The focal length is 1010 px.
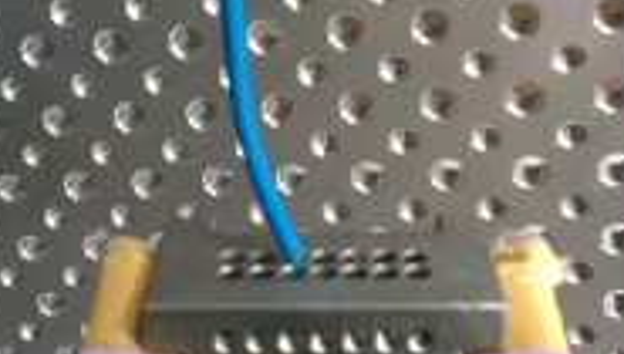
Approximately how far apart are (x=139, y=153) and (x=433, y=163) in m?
0.08

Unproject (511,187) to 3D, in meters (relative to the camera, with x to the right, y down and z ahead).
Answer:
(0.049, 0.002, 0.250)

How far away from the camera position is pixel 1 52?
0.26m

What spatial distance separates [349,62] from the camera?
24.1 centimetres

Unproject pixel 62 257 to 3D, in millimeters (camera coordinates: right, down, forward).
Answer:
(-71, 23, 289)

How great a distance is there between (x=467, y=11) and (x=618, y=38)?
34 mm

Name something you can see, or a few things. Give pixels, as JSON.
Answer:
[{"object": "blue cable", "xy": [231, 1]}]

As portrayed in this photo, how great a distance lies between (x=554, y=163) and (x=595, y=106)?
18 mm

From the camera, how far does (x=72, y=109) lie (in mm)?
263

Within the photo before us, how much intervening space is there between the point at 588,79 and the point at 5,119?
0.490 feet

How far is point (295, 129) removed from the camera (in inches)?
9.98

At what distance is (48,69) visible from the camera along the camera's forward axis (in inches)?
10.14

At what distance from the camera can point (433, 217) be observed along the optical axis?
259 millimetres

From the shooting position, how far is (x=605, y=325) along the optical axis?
0.27 metres

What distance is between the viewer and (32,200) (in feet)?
0.92
